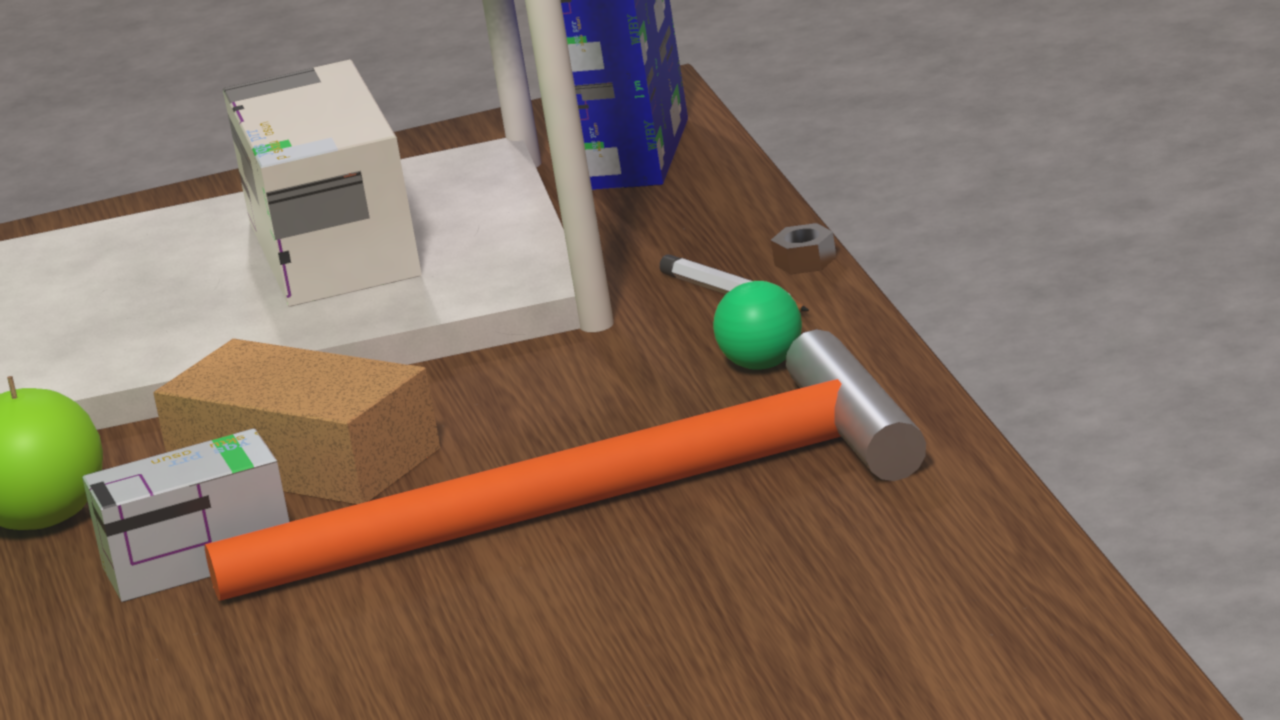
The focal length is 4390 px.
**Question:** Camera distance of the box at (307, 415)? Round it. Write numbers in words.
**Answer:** one hundred ninety-one centimetres

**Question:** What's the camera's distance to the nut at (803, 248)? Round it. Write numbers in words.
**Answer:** two hundred seven centimetres

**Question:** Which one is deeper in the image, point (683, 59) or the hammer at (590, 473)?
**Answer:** point (683, 59)

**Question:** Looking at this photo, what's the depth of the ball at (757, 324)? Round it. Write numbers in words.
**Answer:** one hundred ninety-six centimetres

